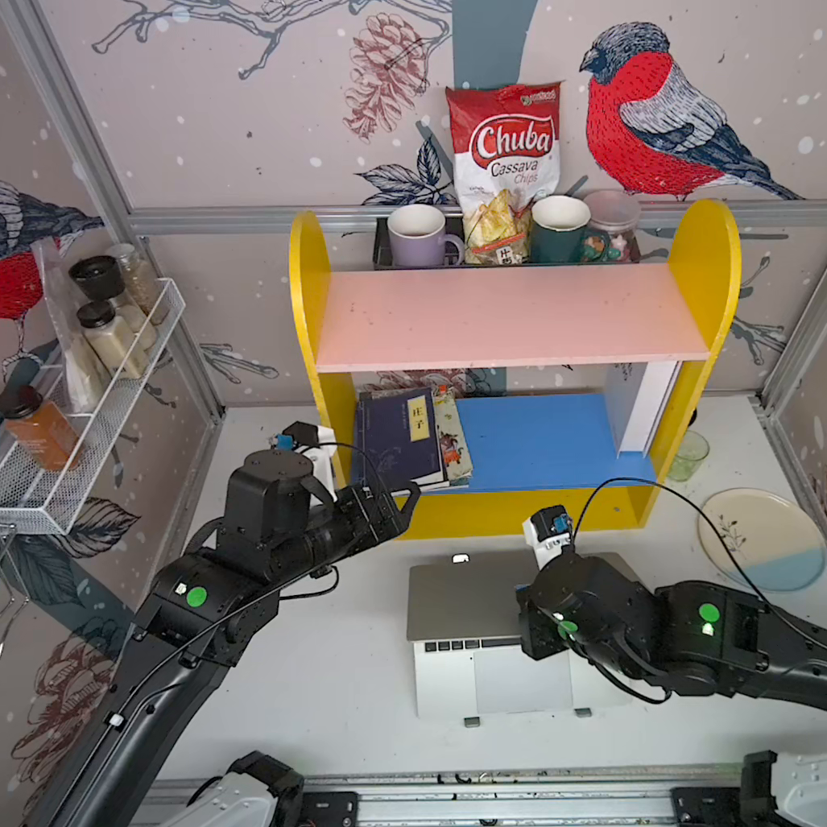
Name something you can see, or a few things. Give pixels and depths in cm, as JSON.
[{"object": "green drinking glass", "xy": [692, 450], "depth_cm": 110.5}, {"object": "dark green mug", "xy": [558, 227], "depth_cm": 80.8}, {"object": "rear spice jar", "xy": [142, 281], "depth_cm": 86.1}, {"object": "purple mug", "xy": [419, 239], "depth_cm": 82.6}, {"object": "clear plastic bag", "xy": [82, 383], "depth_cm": 71.3}, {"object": "black lid spice jar", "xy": [95, 278], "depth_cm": 78.2}]
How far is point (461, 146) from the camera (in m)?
0.793
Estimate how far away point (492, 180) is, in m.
0.814
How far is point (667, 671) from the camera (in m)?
0.460
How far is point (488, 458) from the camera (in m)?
0.944
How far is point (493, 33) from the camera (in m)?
0.792
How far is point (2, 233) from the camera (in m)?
0.734
